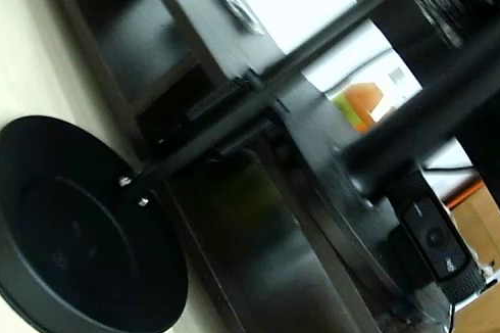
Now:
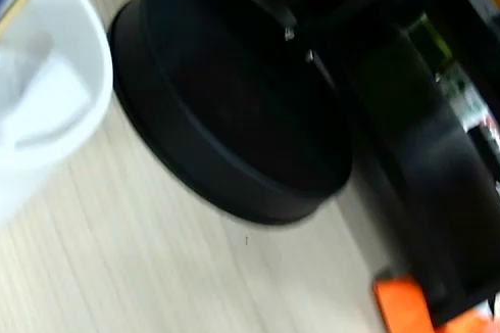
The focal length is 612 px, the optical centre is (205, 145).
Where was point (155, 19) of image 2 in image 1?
[2, 168]
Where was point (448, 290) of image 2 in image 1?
out of view
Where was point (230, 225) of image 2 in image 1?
out of view
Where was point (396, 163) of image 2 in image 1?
[227, 298]
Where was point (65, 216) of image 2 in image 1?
out of view
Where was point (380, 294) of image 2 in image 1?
out of view
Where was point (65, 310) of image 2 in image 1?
out of view
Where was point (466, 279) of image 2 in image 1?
out of view
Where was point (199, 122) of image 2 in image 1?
[32, 267]
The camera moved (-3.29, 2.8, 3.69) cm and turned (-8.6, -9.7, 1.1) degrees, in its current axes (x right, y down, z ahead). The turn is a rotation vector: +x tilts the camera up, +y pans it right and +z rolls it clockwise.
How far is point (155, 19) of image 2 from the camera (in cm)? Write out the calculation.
In image 1: (2, 168)
Lens distortion: too large to triangulate
Depth by eye ≈ 30.3 cm
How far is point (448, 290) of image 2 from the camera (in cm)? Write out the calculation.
In image 1: out of view, so can't triangulate
Depth by eye ≈ 31.5 cm
